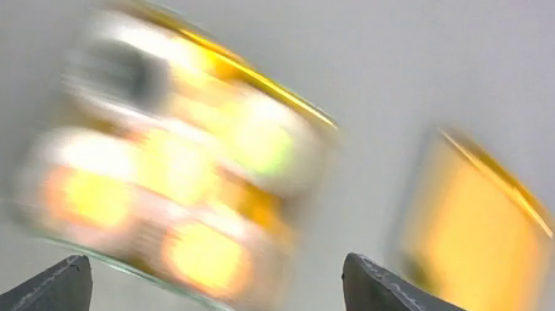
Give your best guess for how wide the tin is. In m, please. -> Maybe 0.22 metres.
